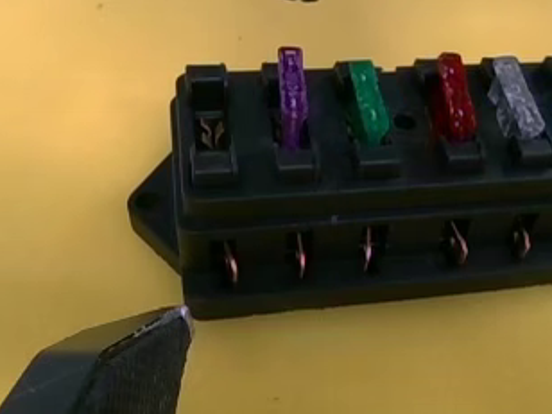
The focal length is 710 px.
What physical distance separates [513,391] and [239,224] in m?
0.065

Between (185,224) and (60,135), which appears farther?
(60,135)

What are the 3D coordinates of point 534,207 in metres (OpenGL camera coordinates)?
(0.053, 0.000, -0.140)

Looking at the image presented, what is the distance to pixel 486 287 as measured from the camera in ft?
0.489

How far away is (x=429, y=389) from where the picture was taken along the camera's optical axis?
0.456 ft

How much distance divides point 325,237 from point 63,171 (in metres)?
0.070

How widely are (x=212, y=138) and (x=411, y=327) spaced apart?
0.057 m

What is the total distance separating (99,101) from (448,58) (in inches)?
3.59

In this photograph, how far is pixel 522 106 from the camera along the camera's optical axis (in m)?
0.140

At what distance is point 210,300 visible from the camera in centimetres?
14.1

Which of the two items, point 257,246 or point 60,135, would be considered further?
point 60,135

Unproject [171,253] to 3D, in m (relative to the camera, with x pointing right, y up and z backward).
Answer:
(-0.022, -0.010, -0.153)

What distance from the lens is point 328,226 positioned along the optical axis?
0.138 meters

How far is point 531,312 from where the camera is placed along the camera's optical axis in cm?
15.2

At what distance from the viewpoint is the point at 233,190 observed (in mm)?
133

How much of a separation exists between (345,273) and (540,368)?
1.83 inches

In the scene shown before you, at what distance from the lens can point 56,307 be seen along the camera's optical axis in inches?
5.98

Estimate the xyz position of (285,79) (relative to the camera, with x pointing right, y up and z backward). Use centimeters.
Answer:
(0.2, 2.5, -14.2)

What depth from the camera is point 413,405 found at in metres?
0.136

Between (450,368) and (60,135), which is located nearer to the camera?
(450,368)

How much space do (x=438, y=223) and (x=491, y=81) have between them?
0.110 feet
